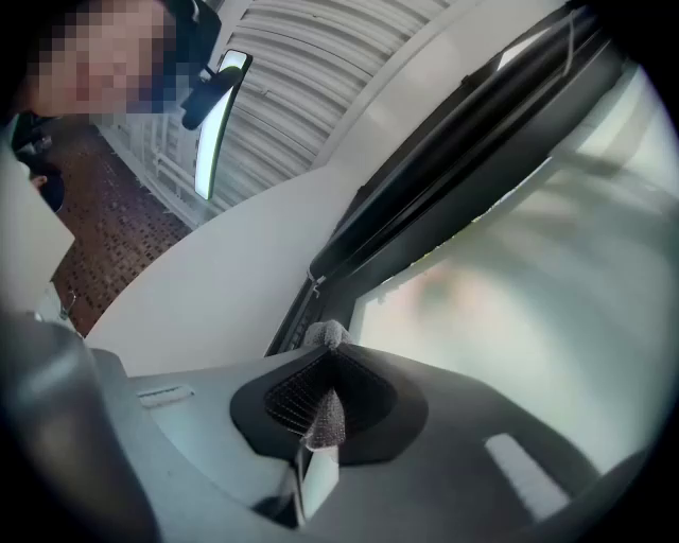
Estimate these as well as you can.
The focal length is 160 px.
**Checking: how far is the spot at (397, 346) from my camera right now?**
Looks like 7 in.

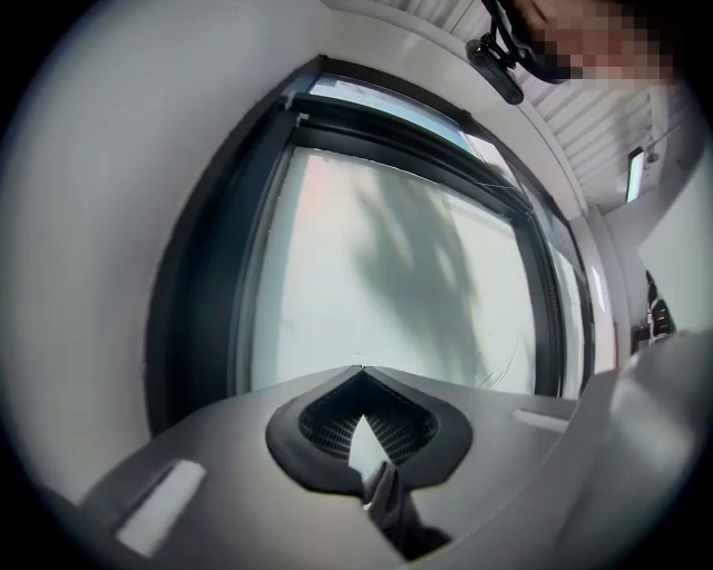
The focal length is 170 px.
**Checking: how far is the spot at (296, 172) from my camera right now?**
Looks like 11 in.

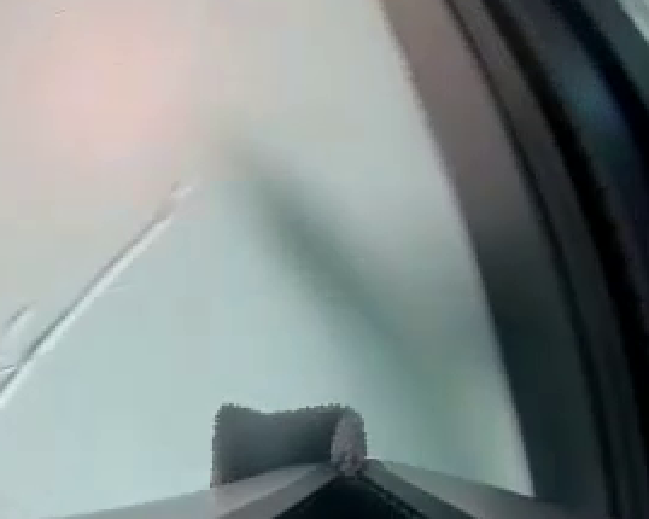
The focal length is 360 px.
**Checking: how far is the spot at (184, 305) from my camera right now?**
Looks like 6 in.

